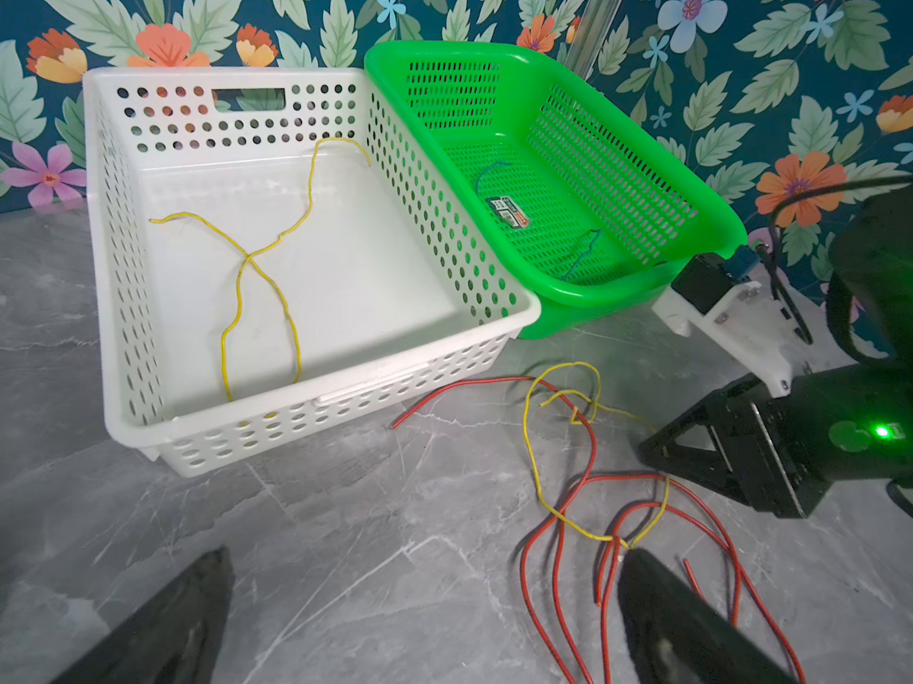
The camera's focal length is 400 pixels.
Prompt: left or right to line up w/ the small label located at (509, 211)? Reply in plain English.
Response: Right for the small label located at (509, 211).

Prompt: how far r the fingers from the white basket located at (390, 275)
(Unit: millimeters) Reply in plain English.
Response: I'd put it at 306mm.

Prompt: How far back from the lens is the small label located at (509, 211)? (Unit: millimeters) Reply in plain English.
Response: Roughly 475mm.

